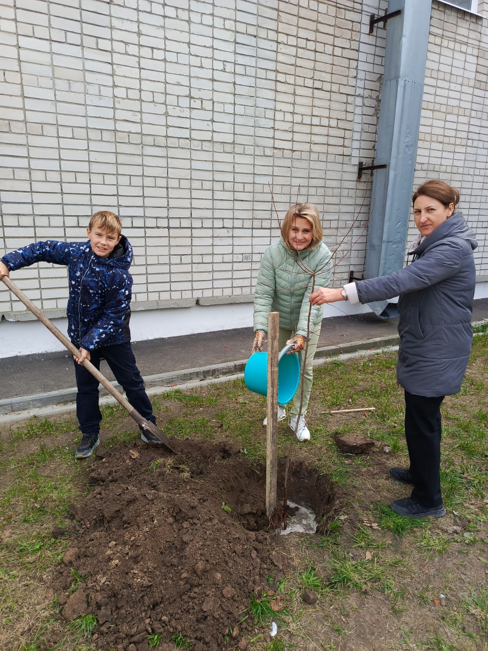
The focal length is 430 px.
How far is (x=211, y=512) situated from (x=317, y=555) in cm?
61

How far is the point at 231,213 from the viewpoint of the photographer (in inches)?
218

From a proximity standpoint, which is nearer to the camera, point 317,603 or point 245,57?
point 317,603

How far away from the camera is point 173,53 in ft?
15.6

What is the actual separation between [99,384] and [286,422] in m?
1.70

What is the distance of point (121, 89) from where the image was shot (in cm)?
457

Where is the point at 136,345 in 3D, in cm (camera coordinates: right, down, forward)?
(-130, 24, 513)

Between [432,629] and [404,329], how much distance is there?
143 centimetres

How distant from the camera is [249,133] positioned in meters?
5.40

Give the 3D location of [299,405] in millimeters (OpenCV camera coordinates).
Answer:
(446, 646, 3418)

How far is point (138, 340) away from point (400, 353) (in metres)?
3.56

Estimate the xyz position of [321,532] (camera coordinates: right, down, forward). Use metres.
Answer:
(0.45, 1.20, 2.46)

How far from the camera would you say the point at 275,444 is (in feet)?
7.71

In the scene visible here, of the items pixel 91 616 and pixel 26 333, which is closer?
pixel 91 616

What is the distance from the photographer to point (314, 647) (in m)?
1.77

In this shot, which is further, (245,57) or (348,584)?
(245,57)

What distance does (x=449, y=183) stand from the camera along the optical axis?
735 centimetres

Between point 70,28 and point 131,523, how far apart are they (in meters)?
4.60

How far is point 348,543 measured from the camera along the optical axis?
2.32 m

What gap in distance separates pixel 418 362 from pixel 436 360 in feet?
0.30

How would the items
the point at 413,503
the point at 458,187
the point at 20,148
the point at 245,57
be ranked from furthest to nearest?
the point at 458,187
the point at 245,57
the point at 20,148
the point at 413,503

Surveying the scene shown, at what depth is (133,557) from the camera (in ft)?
6.75

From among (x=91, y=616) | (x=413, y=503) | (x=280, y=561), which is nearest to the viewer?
(x=91, y=616)
